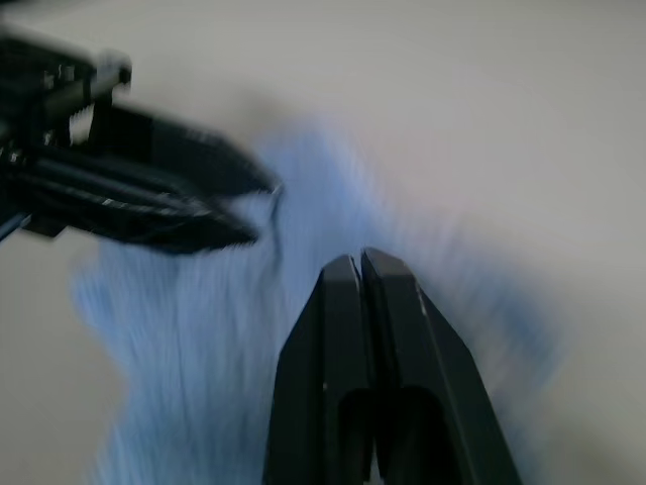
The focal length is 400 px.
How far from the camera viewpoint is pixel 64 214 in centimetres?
11.3

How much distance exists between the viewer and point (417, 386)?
0.057 metres

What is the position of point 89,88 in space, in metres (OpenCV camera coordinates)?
(-0.080, -0.054, 0.137)

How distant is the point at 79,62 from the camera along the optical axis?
0.139m

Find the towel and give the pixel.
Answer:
(203, 334)

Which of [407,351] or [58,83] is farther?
[58,83]

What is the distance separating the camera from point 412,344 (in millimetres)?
62

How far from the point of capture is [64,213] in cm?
11.2

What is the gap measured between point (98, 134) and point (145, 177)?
0.050m

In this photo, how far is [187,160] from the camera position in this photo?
151 millimetres

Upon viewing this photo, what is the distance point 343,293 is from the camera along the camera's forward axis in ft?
0.240

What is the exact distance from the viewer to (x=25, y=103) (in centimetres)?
11.2

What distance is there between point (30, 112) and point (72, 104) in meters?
0.017

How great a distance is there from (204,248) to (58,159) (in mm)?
50

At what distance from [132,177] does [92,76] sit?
56mm

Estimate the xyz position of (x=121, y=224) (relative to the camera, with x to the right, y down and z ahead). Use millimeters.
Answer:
(-56, -5, 112)

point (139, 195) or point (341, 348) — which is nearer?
point (341, 348)

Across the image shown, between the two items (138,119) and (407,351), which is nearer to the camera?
(407,351)
